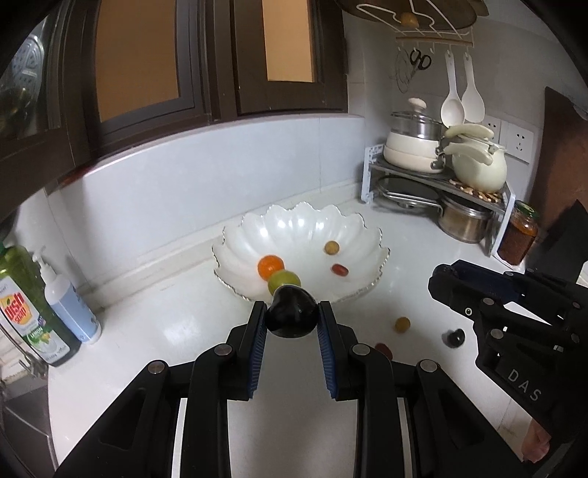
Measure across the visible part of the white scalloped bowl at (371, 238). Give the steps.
Physical size ~ 28.1 cm
Edge pixels: (211, 251), (389, 253)
Size in the image = sqrt((389 - 211)**2 + (253 - 251)**2) = 178 px
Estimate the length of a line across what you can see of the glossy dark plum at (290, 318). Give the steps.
Physical size ~ 2.8 cm
Edge pixels: (283, 337), (303, 289)
Size in the image = sqrt((303 - 283)**2 + (337 - 289)**2) = 52 px
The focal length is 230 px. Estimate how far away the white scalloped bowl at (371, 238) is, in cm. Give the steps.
Depth = focal length * physical size / size in the image = 230 * 28.1 / 178 = 36.3 cm
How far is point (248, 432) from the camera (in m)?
0.19
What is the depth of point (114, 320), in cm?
31.0
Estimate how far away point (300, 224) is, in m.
0.47
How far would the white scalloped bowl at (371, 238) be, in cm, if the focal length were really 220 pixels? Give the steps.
Depth = focal length * physical size / size in the image = 220 * 28.1 / 178 = 34.7 cm
